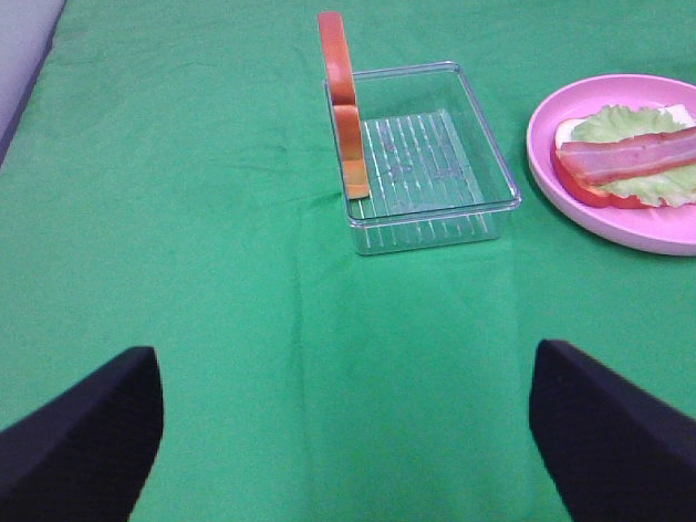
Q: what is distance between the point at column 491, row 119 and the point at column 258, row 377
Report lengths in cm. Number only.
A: 34
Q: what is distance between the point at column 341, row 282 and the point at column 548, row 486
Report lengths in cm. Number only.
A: 20
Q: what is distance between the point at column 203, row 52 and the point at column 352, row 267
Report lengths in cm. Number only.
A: 36
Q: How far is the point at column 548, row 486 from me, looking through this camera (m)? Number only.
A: 0.34
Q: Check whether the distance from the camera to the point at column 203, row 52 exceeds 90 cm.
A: No
